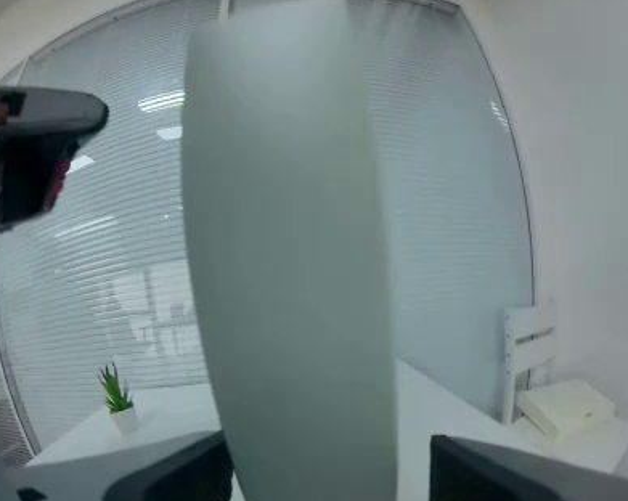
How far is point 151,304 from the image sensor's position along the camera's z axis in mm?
654

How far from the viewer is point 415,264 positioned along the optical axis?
81.1 cm

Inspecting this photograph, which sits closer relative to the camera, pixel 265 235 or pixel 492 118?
pixel 265 235

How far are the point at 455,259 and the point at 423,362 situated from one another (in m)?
0.403

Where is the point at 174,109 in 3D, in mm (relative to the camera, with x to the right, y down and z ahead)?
(-469, -500, 757)

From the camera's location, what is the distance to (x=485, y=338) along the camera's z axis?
0.801m

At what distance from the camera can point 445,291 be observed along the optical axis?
809mm

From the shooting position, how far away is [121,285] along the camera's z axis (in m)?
0.646

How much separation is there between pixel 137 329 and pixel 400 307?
85.9 cm

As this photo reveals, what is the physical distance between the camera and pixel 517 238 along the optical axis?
0.892 m

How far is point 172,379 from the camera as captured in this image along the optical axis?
0.612m

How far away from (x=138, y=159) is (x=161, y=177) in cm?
11.8

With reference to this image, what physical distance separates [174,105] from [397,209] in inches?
33.42

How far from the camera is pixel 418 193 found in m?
0.854

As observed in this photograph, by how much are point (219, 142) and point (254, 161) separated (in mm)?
10

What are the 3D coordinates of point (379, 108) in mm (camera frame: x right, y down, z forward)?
(238, -546, 881)

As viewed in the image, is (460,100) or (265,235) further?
(460,100)

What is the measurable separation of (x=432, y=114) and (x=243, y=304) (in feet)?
3.776

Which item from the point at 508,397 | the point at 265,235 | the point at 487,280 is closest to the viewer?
the point at 265,235

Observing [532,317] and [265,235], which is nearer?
[265,235]

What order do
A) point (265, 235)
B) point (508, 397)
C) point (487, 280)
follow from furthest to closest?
point (487, 280), point (508, 397), point (265, 235)

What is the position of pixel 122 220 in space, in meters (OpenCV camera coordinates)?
(-0.601, -0.122, 0.681)

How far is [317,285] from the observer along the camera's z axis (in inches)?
2.03
